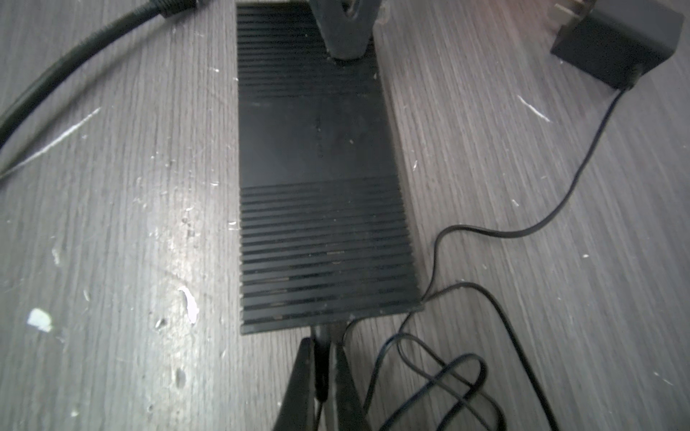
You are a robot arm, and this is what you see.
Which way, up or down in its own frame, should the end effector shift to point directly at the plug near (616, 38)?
It's up.
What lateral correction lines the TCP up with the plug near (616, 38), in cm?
Approximately 16.6 centimetres to the right.
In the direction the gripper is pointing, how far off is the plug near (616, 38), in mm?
About 104 millimetres, forward only.
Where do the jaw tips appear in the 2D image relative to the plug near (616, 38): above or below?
The jaw tips appear below the plug near (616, 38) in the 2D image.
